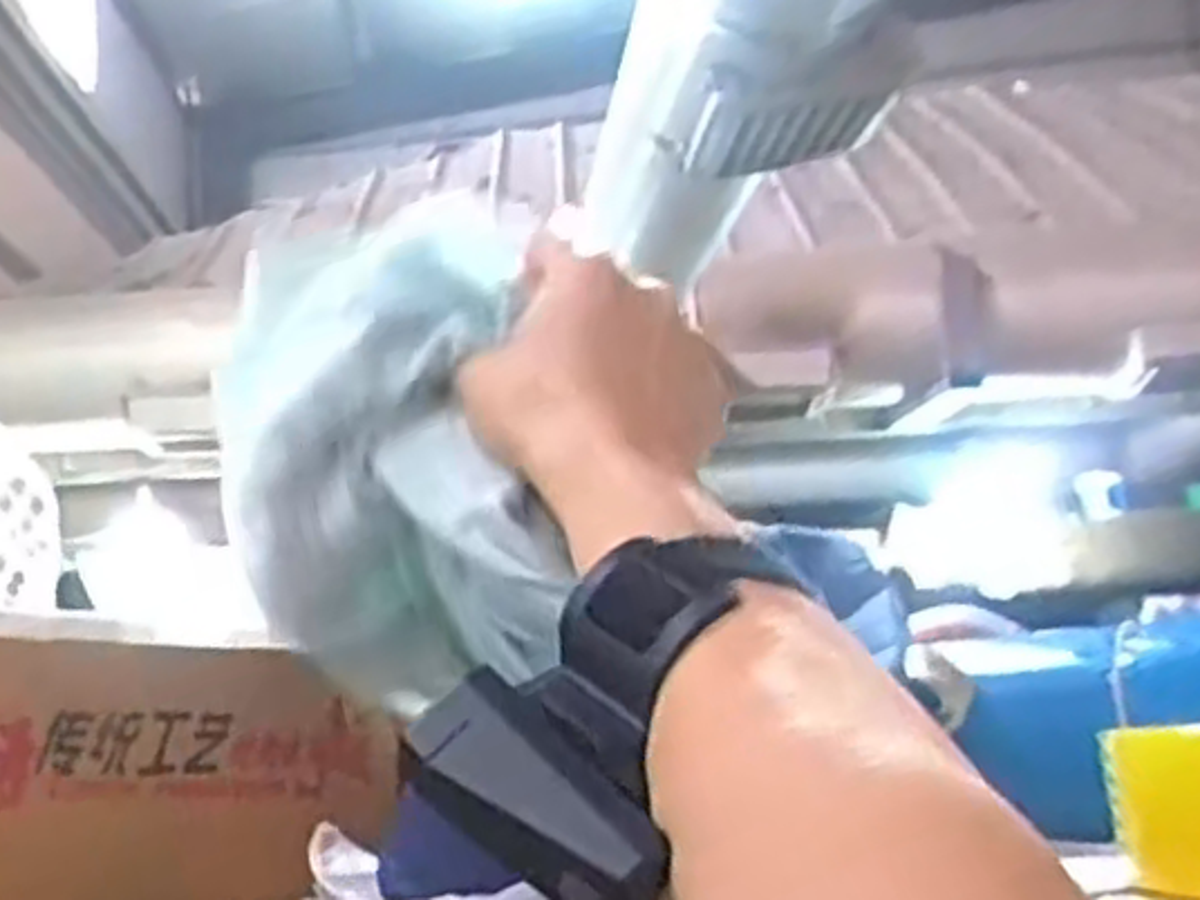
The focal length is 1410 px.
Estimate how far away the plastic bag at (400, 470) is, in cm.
50.7
